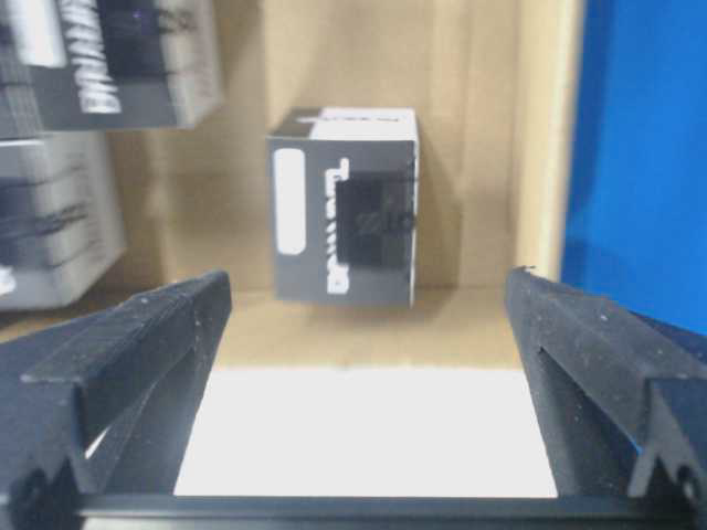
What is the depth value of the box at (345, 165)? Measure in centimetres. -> Looks like 24.2 cm.
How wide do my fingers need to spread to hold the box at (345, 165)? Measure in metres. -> Around 0.049 m across.
